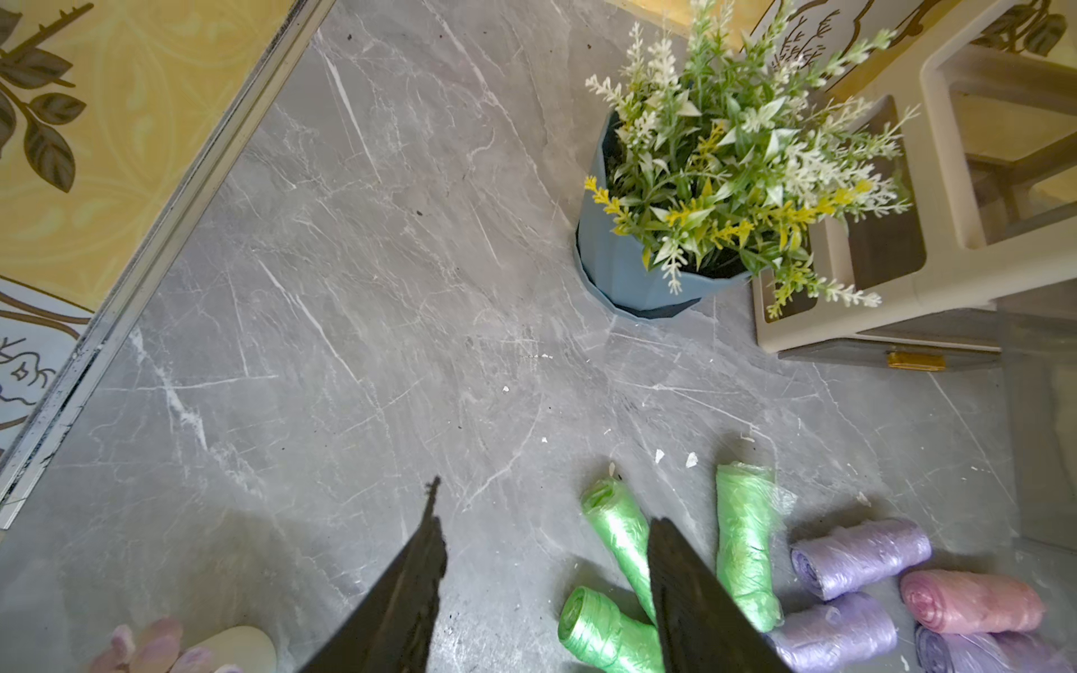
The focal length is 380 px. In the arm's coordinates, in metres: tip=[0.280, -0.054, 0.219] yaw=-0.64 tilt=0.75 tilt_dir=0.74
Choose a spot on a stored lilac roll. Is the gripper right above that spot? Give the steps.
Stored lilac roll: at (861, 554)
Where the gripper would land: (494, 470)
Offset right in the picture ~ 0.284 m
Offset up in the picture ~ -0.060 m
Picture right, in the arm's axes = (cos(yaw), sin(yaw)) = (cos(-0.64), sin(-0.64)) = (0.802, -0.597)
Picture up, in the arm's axes = (-sin(yaw), cos(yaw)) = (0.597, 0.802)
Move = offset right * picture right + offset up * picture up = 0.284 * (0.802, -0.597) + (-0.060) * (0.597, 0.802) = (0.192, -0.218) m
Goal = tip + move = (0.280, -0.054) + (0.192, -0.218) = (0.472, -0.272) m
Distance to move = sqrt(0.192**2 + (-0.218)**2) = 0.290 m
Lined up (within 0.02 m)? 0.290 >= 0.02, so no
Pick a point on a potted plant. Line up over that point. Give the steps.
Potted plant: at (723, 164)
Where the gripper would land: (494, 470)
Offset right in the picture ~ 0.103 m
Offset up in the picture ~ 0.149 m
Picture right, in the arm's axes = (cos(yaw), sin(yaw)) = (cos(-0.64), sin(-0.64)) = (0.802, -0.597)
Picture up, in the arm's axes = (-sin(yaw), cos(yaw)) = (0.597, 0.802)
Move = offset right * picture right + offset up * picture up = 0.103 * (0.802, -0.597) + 0.149 * (0.597, 0.802) = (0.172, 0.058) m
Goal = tip + move = (0.280, -0.054) + (0.172, 0.058) = (0.452, 0.004) m
Distance to move = sqrt(0.172**2 + 0.058**2) = 0.182 m
Already lined up (within 0.02 m)? 0.182 >= 0.02, so no
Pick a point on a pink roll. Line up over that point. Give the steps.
Pink roll: at (955, 601)
Where the gripper would land: (494, 470)
Offset right in the picture ~ 0.360 m
Offset up in the picture ~ -0.095 m
Picture right, in the arm's axes = (cos(yaw), sin(yaw)) = (cos(-0.64), sin(-0.64)) = (0.802, -0.597)
Picture up, in the arm's axes = (-sin(yaw), cos(yaw)) = (0.597, 0.802)
Move = offset right * picture right + offset up * picture up = 0.360 * (0.802, -0.597) + (-0.095) * (0.597, 0.802) = (0.232, -0.291) m
Goal = tip + move = (0.280, -0.054) + (0.232, -0.291) = (0.512, -0.345) m
Distance to move = sqrt(0.232**2 + (-0.291)**2) = 0.372 m
Already lined up (within 0.02 m)? 0.372 >= 0.02, so no
